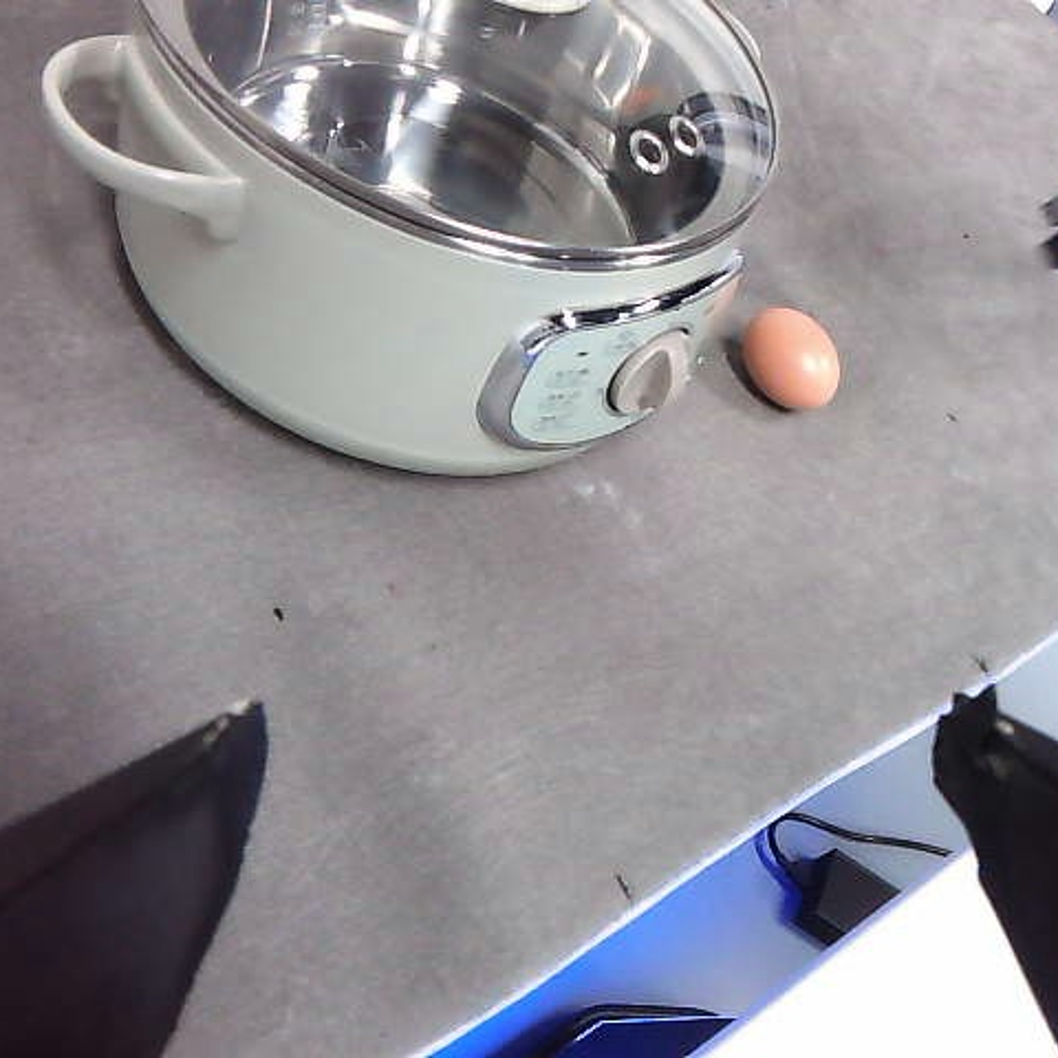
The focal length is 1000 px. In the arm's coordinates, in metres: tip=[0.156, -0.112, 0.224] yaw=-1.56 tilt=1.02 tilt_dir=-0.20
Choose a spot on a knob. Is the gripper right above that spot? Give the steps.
Knob: pixel (651, 375)
Spot straight below the gripper: (366, 1031)
Offset right in the picture ≈ 0.066 m
Offset up in the picture ≈ 0.217 m
Picture right, in the arm's axes = (cos(yaw), sin(yaw)) = (cos(-1.56), sin(-1.56)) = (0.011, -1.000)
Picture up, in the arm's axes = (-sin(yaw), cos(yaw)) = (1.000, 0.011)
Move = offset right × picture right + offset up × picture up = 0.066 × (0.011, -1.000) + 0.217 × (1.000, 0.011) = (0.218, -0.064) m
Target = tip + move = (0.156, -0.112) + (0.218, -0.064) = (0.374, -0.176) m
Length of the move = √(0.218² + (-0.064)²) = 0.227 m
Lined up (within 0.02 m)? 0.227 ≥ 0.02, so no
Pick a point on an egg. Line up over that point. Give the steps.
Egg: pixel (790, 351)
Spot straight below the gripper: (366, 1031)
Offset right in the picture ≈ 0.166 m
Offset up in the picture ≈ 0.319 m
Picture right, in the arm's axes = (cos(yaw), sin(yaw)) = (cos(-1.56), sin(-1.56)) = (0.011, -1.000)
Picture up, in the arm's axes = (-sin(yaw), cos(yaw)) = (1.000, 0.011)
Move = offset right × picture right + offset up × picture up = 0.166 × (0.011, -1.000) + 0.319 × (1.000, 0.011) = (0.321, -0.162) m
Target = tip + move = (0.156, -0.112) + (0.321, -0.162) = (0.477, -0.274) m
Length of the move = √(0.321² + (-0.162)²) = 0.360 m
Lined up before moving (within 0.02 m)? 0.360 ≥ 0.02, so no
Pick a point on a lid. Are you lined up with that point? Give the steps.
Lid: pixel (574, 133)
Spot straight below the gripper: (366, 1031)
Offset right in the picture ≈ 0.033 m
Offset up in the picture ≈ 0.362 m
Picture right, in the arm's axes = (cos(yaw), sin(yaw)) = (cos(-1.56), sin(-1.56)) = (0.011, -1.000)
Picture up, in the arm's axes = (-sin(yaw), cos(yaw)) = (1.000, 0.011)
Move = offset right × picture right + offset up × picture up = 0.033 × (0.011, -1.000) + 0.362 × (1.000, 0.011) = (0.362, -0.029) m
Target = tip + move = (0.156, -0.112) + (0.362, -0.029) = (0.518, -0.141) m
Length of the move = √(0.362² + (-0.029)²) = 0.363 m
Lined up (within 0.02 m)? 0.363 ≥ 0.02, so no
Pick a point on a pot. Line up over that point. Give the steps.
Pot: pixel (437, 225)
Spot straight below the gripper: (366, 1031)
Offset right in the picture ≈ -0.026 m, ignoring height (the point only appears right of the landing spot because of the viewpoint)
Offset up in the picture ≈ 0.193 m
Picture right, in the arm's axes = (cos(yaw), sin(yaw)) = (cos(-1.56), sin(-1.56)) = (0.011, -1.000)
Picture up, in the arm's axes = (-sin(yaw), cos(yaw)) = (1.000, 0.011)
Move = offset right × picture right + offset up × picture up = -0.026 × (0.011, -1.000) + 0.193 × (1.000, 0.011) = (0.193, 0.028) m
Target = tip + move = (0.156, -0.112) + (0.193, 0.028) = (0.349, -0.084) m
Length of the move = √(0.193² + 0.028²) = 0.195 m
Lined up before moving (within 0.02 m)? 0.195 ≥ 0.02, so no
